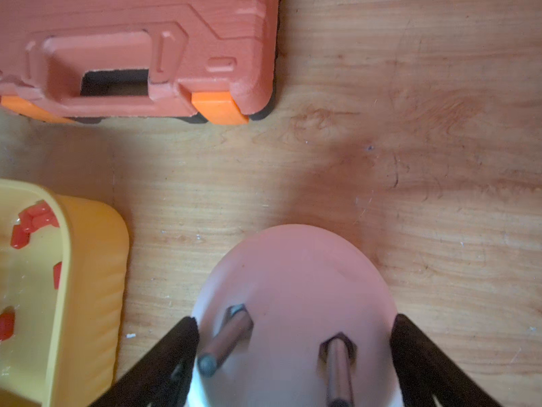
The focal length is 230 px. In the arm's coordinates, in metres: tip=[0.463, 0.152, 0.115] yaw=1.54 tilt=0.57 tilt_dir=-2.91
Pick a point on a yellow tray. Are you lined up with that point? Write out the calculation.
Yellow tray: at (52, 366)
Where the gripper would land: (296, 328)
Gap right in the image ≈ -0.180 m
Gap up in the image ≈ -0.057 m
Image right, in the arm's axes = (cos(yaw), sin(yaw)) = (cos(1.54), sin(1.54)) = (0.031, 1.000)
Image up, in the arm's axes = (-sin(yaw), cos(yaw)) = (-1.000, 0.031)
Move = gap right · image right + gap up · image up = -0.180 · (0.031, 1.000) + (-0.057) · (-1.000, 0.031) = (0.051, -0.182) m
Goal = tip + move = (0.463, 0.152) + (0.051, -0.182) = (0.514, -0.030) m
Distance to move = √(0.051² + (-0.182)²) = 0.189 m
Lined up (within 0.02 m)? 0.189 ≥ 0.02, so no
